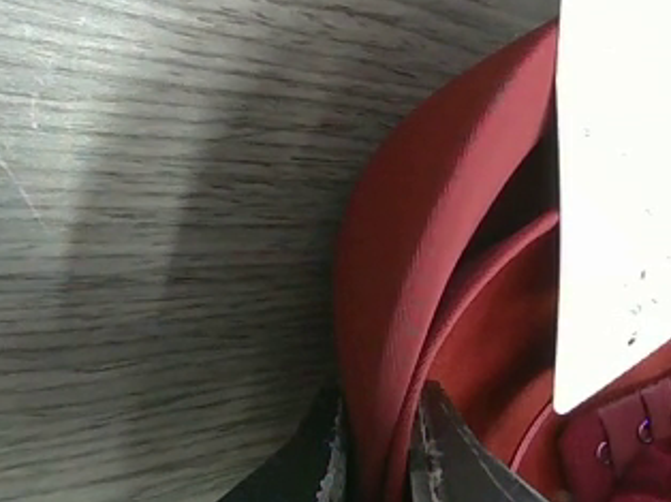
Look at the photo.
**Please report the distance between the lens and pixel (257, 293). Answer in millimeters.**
146 millimeters

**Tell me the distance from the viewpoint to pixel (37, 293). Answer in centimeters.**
12.0 centimeters

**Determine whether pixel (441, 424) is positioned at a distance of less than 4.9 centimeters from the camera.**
No

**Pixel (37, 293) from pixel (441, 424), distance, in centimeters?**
5.9 centimeters

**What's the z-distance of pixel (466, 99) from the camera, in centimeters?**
11.7 centimeters

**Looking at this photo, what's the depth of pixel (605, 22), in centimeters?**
11.7 centimeters

